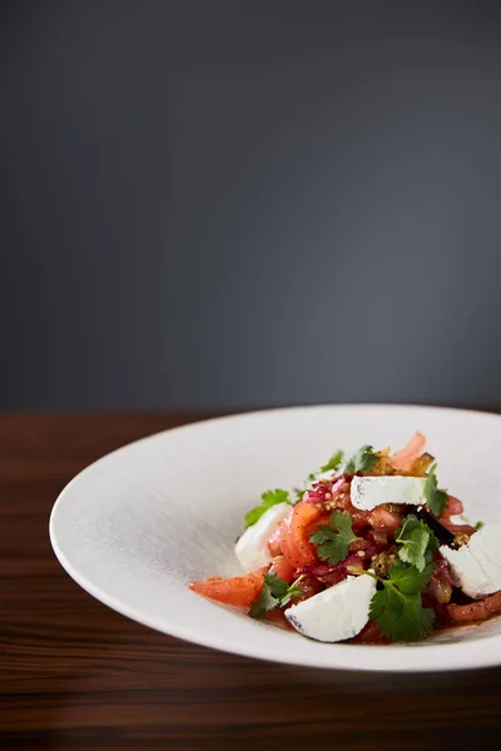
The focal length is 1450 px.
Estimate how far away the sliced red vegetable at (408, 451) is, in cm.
78.3
